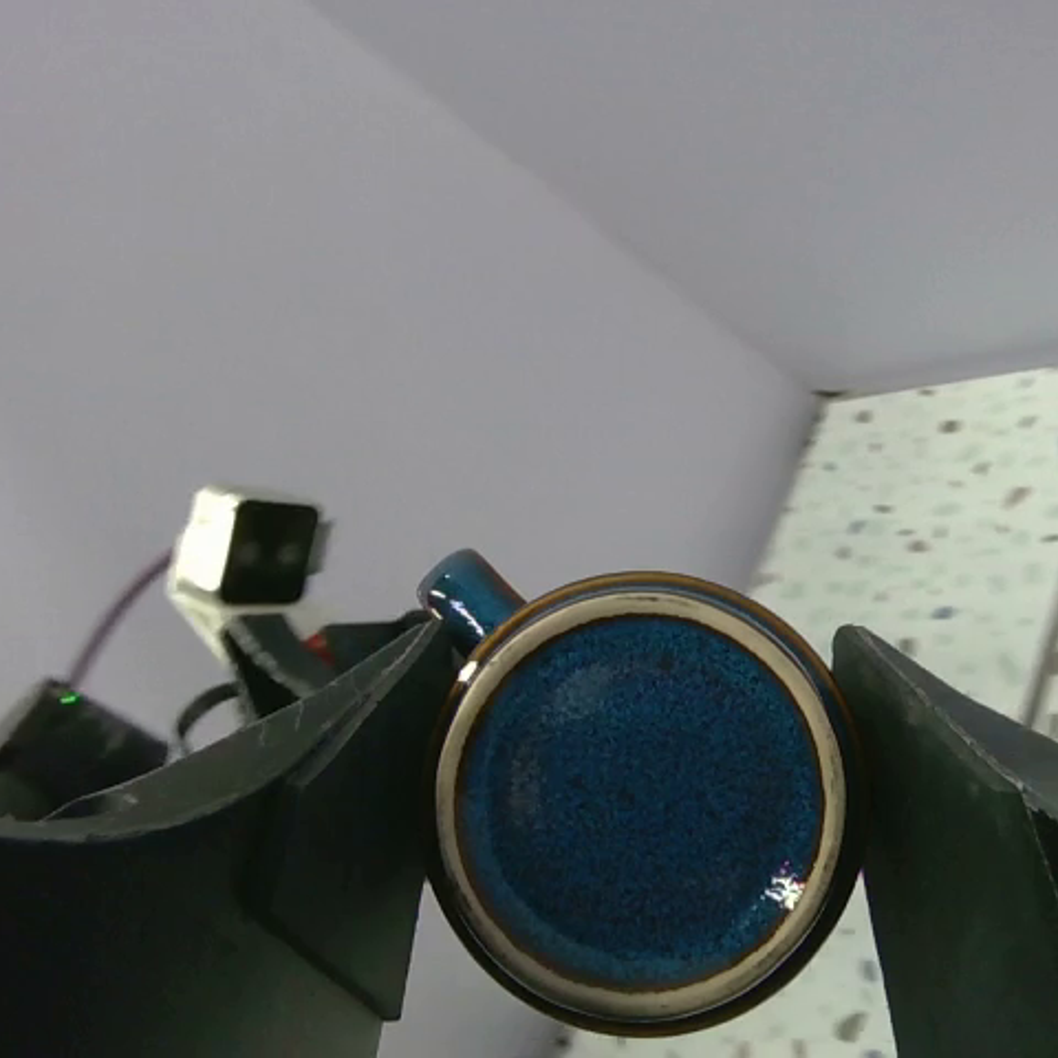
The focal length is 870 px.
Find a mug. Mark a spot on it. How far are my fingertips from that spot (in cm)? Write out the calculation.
Where the fingertips would meet: pixel (644, 646), depth ~ 14.9 cm
Mug: pixel (646, 781), depth ~ 11.0 cm
Forward = object depth - fingertip depth = 11.0 - 14.9 = -3.9 cm
Right of the fingertips ~ 0.1 cm
Down from the fingertips ~ 1.2 cm
Distance = sqrt(forward**2 + right**2 + down**2) = sqrt((-3.9)**2 + 0.1**2 + 1.2**2) = 4.1 cm
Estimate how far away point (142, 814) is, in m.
0.070
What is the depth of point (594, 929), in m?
0.107
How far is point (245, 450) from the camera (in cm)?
67.4
